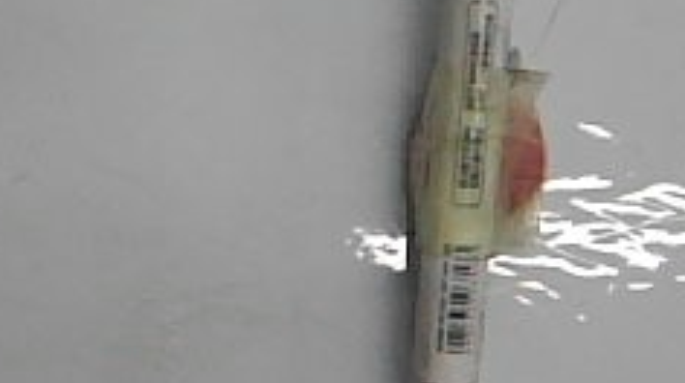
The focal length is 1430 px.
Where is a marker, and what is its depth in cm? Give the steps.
Pixel: (457, 149)
Edges: (412, 158), (502, 164)
Span in pixels = √((502 - 412)² + (164 - 158)²) = 90 px
Real span ≈ 2.0 cm
Depth = focal length × real span / span in pixels = 1430 × 2.0 / 90 = 31.8 cm
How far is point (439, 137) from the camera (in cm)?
30.6
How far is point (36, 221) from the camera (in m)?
0.327
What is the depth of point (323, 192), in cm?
32.7
